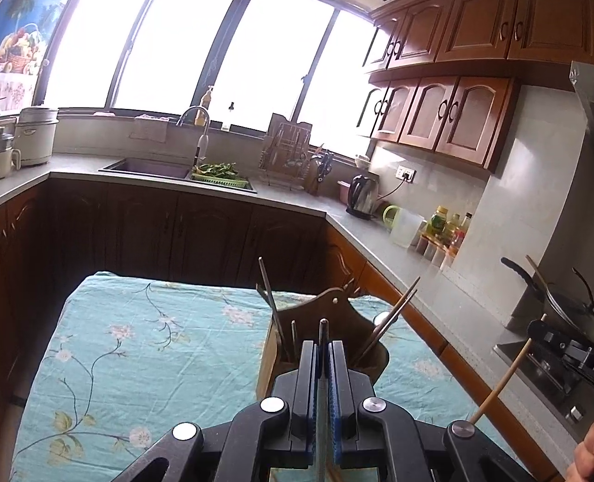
Between the point at (485, 90) and the point at (282, 70), the nearer to the camera turns out to be the point at (485, 90).
Judging by eye, the point at (441, 90) is 49.4 inches from the camera.
The depth of the point at (533, 196) is 29.6 inches.
Of the point at (297, 447) and the point at (492, 90), the more remote from the camera is the point at (492, 90).
